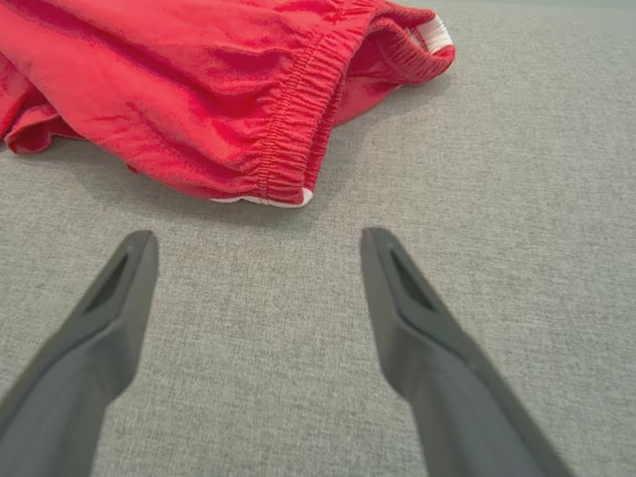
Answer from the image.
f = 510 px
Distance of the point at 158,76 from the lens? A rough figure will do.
It's about 8 inches away.
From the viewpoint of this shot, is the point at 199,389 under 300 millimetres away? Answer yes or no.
yes
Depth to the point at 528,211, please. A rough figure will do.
The depth is 9 inches.
